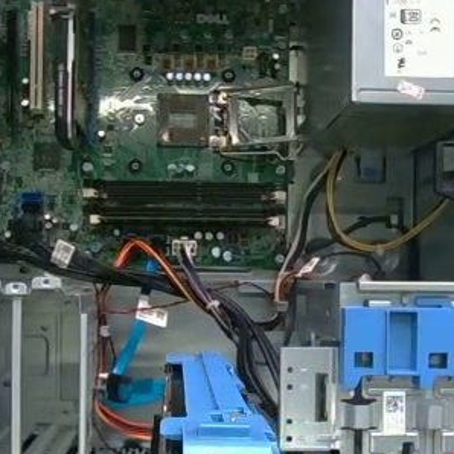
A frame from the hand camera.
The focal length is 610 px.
Q: Determine the physical width of the small square chip at <183, 116>.
[A] 4.1 centimeters
[B] 6.2 centimeters
A: [A]
Q: Could you estimate how far the small square chip at <183, 116> is from the camera?
[A] 23.1 centimeters
[B] 48.9 centimeters
A: [B]
Q: Compute the norm of the vector from the blue bracket at <430, 338> to the small square chip at <183, 116>.
[A] 13.1 centimeters
[B] 3.2 centimeters
[C] 26.2 centimeters
[D] 6.5 centimeters
A: [C]
Q: Give me the depth of the blue bracket at <430, 338>.
[A] 34.0 centimeters
[B] 20.6 centimeters
A: [A]
